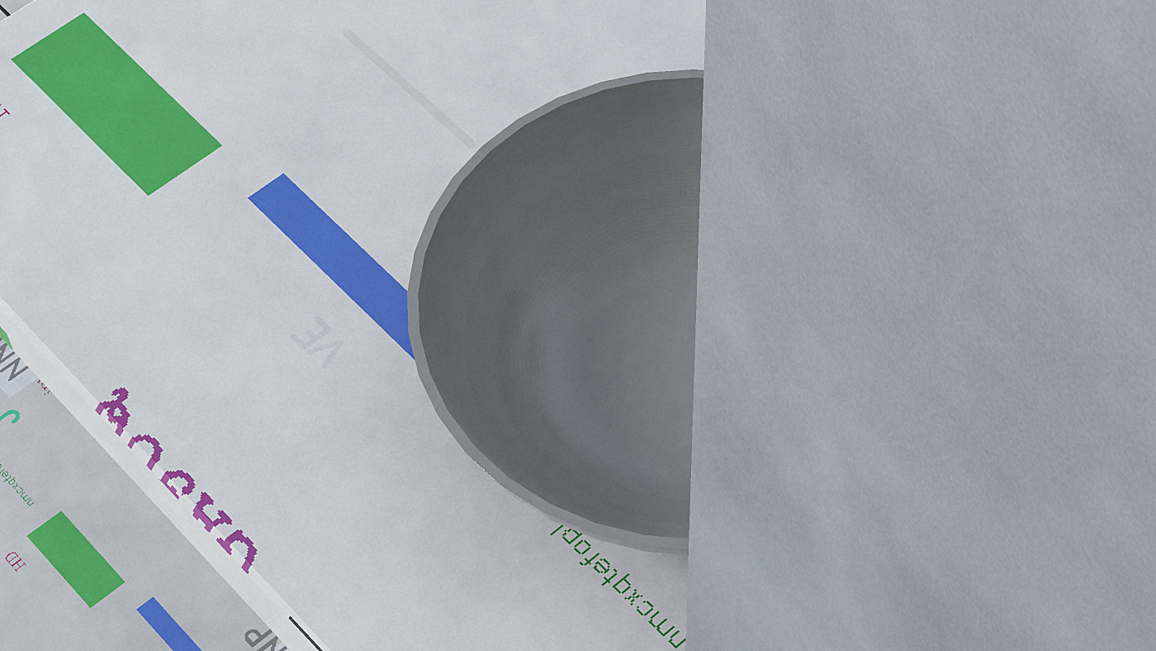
[request] Estimate the camera's range to the point at (693,245).
[reply] 72.2 cm
[request] How far into the scene is the point at (537,189), counting from the camera?
[reply] 71.3 cm
[request] Tell me which of the point at (772,454) and the point at (652,98) is more distant from the lens.
[reply] The point at (652,98)
